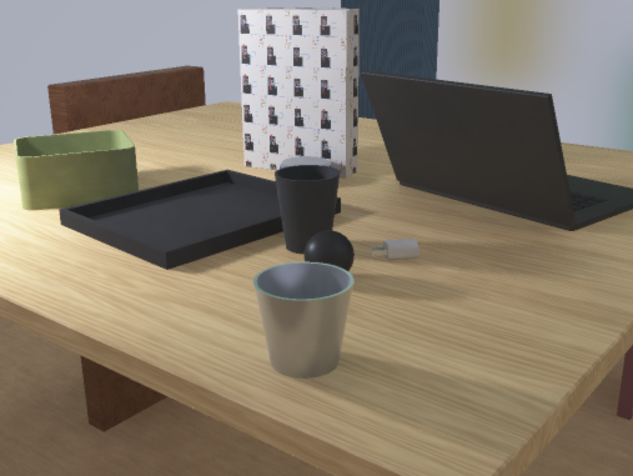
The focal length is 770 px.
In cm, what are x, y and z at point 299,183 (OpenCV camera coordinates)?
(-2.1, -6.5, 91.1)

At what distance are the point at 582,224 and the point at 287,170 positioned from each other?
0.401m

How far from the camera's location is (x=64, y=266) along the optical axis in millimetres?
919

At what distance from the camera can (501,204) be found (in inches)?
43.18

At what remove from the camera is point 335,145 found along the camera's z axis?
4.223 feet

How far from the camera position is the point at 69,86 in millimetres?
1937

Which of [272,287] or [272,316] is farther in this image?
[272,287]

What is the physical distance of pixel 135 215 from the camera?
1.100 meters

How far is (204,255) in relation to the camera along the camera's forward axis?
3.093ft

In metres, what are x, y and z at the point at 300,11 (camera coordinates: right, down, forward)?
(-0.026, -0.366, 1.243)

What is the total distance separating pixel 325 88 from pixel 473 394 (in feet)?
2.424

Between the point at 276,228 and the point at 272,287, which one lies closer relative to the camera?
the point at 272,287

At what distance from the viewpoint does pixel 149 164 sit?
1406 millimetres

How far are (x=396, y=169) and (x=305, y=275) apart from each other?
1.851 feet

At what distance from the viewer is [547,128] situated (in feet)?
3.088

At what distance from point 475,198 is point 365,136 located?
0.524 meters

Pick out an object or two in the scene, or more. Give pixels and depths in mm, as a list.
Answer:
- tray (184, 218): 1087 mm
- ball (330, 250): 839 mm
- bin (75, 169): 1142 mm
- cup (306, 203): 921 mm

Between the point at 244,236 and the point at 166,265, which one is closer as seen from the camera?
the point at 166,265
